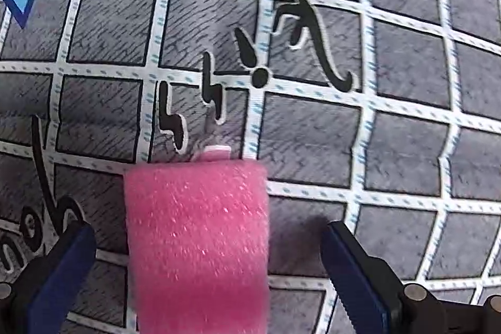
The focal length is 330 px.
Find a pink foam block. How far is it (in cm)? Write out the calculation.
Location: (198, 251)
Opposite edges: (128, 253), (269, 245)
Apparent size = √((269 - 128)² + (253 - 245)²) = 141 px
Real size ≈ 4.9 cm
Depth = focal length · real size / apparent size = 330 · 4.9 / 141 = 11.5 cm
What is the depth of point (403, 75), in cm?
11.3
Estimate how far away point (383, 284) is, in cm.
7.3
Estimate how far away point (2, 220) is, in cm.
13.6
